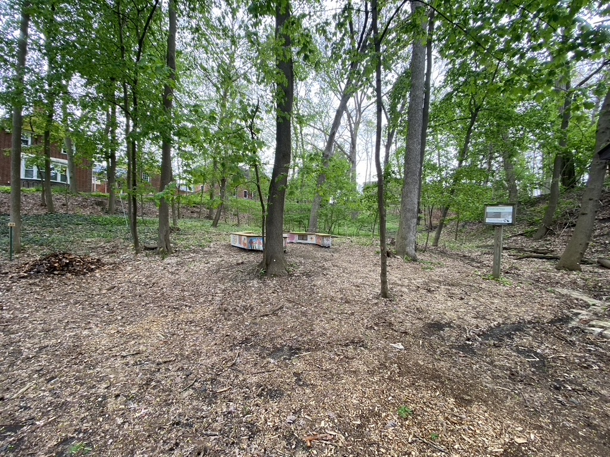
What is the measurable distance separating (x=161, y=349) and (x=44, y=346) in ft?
3.73

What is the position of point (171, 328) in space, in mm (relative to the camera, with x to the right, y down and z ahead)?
(-1509, 1137, 2719)

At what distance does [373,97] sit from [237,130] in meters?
1.99

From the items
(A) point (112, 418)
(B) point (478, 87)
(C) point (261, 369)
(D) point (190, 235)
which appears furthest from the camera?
(D) point (190, 235)

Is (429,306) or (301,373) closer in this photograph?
(301,373)

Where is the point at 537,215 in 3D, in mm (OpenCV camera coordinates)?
(9582, -528, 9883)

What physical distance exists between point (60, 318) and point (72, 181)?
13722 millimetres

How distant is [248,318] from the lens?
2963 mm

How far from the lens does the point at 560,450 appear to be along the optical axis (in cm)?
137

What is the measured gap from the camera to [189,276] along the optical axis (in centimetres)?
448

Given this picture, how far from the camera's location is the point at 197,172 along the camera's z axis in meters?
3.36

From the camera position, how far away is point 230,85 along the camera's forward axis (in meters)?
4.60

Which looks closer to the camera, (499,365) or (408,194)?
(499,365)

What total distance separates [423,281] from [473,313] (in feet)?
4.46

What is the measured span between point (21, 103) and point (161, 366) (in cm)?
582

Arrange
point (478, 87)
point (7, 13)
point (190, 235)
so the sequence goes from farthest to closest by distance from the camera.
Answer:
1. point (190, 235)
2. point (7, 13)
3. point (478, 87)

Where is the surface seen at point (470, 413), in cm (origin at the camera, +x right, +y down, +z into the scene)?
(112, 125, 162)

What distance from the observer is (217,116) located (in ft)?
11.5

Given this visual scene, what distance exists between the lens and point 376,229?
15.2m

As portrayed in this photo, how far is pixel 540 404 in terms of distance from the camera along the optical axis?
172 centimetres

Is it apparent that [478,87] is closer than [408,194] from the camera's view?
Yes

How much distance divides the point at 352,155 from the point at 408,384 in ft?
53.2

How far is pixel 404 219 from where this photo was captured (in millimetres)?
6641
